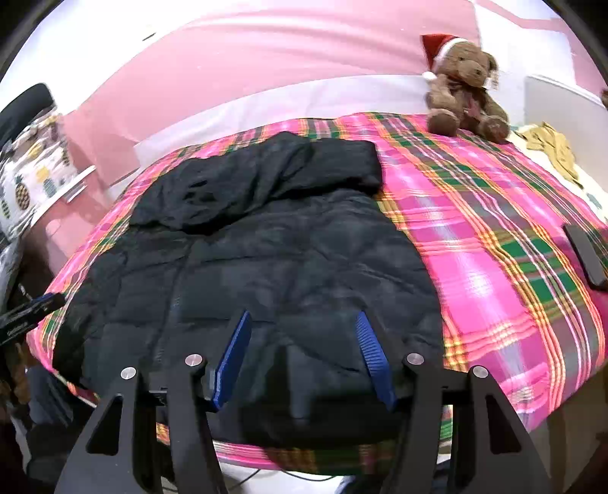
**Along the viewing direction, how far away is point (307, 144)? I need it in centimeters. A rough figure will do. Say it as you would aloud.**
thirty-six centimetres

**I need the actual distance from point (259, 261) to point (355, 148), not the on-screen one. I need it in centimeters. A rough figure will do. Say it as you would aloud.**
twenty-eight centimetres

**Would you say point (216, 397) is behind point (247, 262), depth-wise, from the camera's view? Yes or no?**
no

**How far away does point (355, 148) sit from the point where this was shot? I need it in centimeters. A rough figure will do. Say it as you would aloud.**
thirty-eight centimetres

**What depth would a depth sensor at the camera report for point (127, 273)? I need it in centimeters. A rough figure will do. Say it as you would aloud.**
twenty-six centimetres

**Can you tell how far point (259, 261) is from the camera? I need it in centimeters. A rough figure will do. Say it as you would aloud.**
twenty-four centimetres

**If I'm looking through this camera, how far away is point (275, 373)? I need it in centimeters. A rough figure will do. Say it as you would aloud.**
fifteen centimetres

